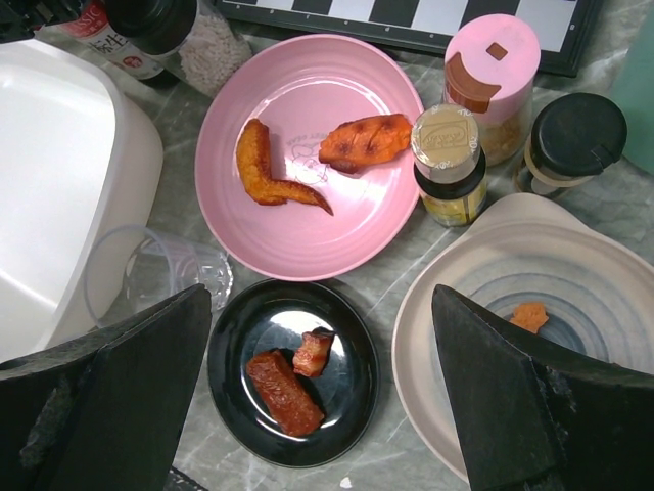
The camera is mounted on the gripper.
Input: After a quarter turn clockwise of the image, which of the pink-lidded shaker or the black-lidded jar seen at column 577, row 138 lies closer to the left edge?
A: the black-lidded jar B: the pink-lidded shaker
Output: A
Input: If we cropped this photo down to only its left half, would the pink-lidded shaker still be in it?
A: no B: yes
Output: A
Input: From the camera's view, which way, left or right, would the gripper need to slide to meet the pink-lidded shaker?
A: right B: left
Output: A
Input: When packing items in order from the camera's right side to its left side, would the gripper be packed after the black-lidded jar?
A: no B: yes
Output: B
